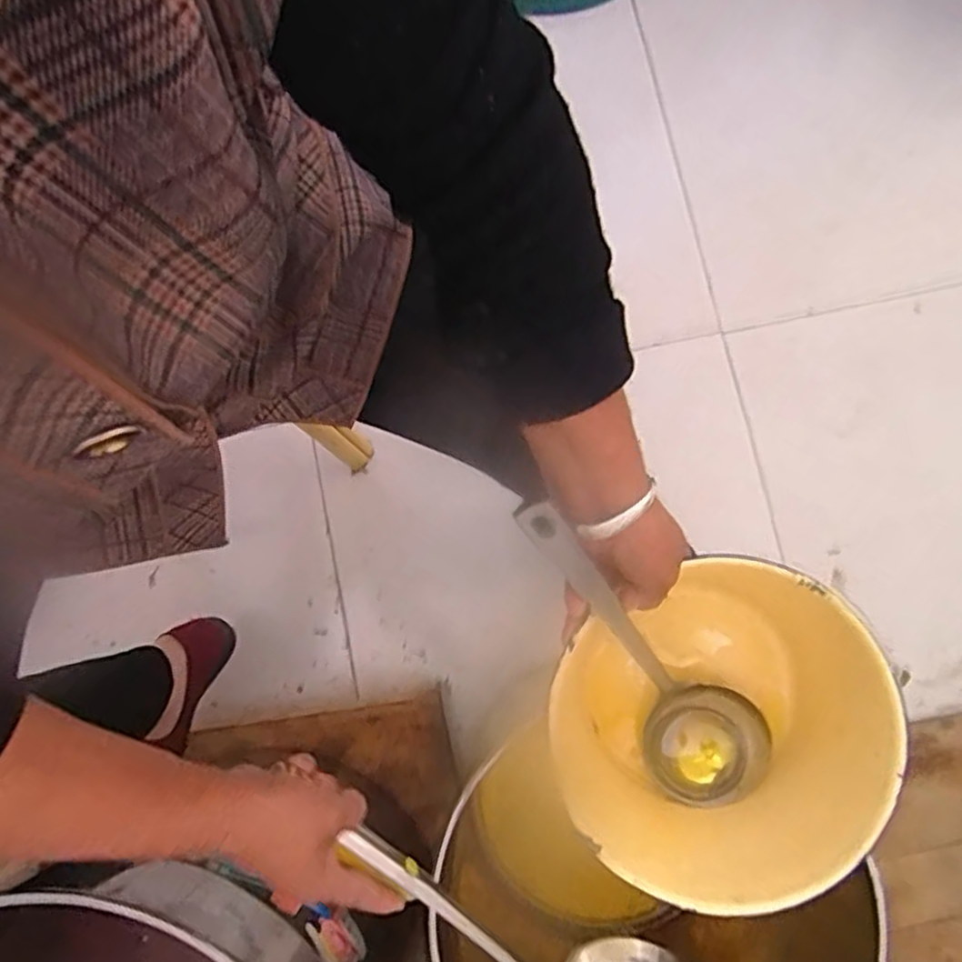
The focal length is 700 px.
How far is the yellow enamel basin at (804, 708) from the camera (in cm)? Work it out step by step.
Endpoints: (548, 729), (908, 729)
Physical size ≈ 25.0 cm
Size in the image = 908 − 548 = 360 px
Distance from the camera = focal length × physical size ÷ size in the image = 700 × 25.0 ÷ 360 = 48.6 cm
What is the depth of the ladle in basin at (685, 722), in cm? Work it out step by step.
Endpoints: (514, 514), (766, 768)
Physical size ≈ 23.5 cm
Size in the image = √((766 − 514)² + (768 − 514)²) = 358 px
Distance from the camera = focal length × physical size ÷ size in the image = 700 × 23.5 ÷ 358 = 45.9 cm
